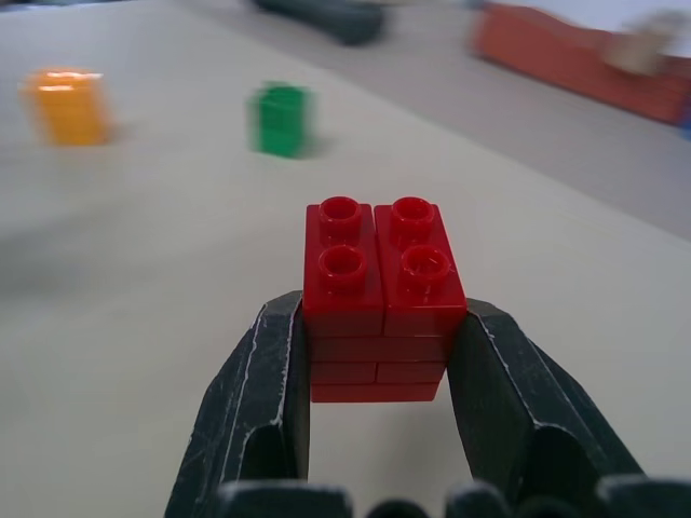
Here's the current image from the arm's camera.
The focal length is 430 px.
> For this image, is point column 312, row 307 less than 5 inches away from the camera?
Options: Yes | No
Yes
> How far away from the viewer does the red cube near column 377, row 292 sit?
Options: 3.2 inches | 24.9 inches | 6.3 inches | 12.6 inches
3.2 inches
> Point column 369, row 372 — depth?
Options: 0.4 inches | 3.7 inches | 0.9 inches | 1.8 inches
3.7 inches
> Estimate how far the red cube near column 377, row 292 lies from point column 369, row 372 in the physical scene. (Unit: inches)
0.9 inches.
> Quick one: point column 483, row 376 nearer the lens than point column 323, row 489?
Options: No | Yes
No
> the depth at point column 401, row 311?
Options: 1.5 inches | 3.1 inches
3.1 inches
> what is distance between point column 587, row 411 and point column 483, row 376
(Unit: inches)
0.6 inches.
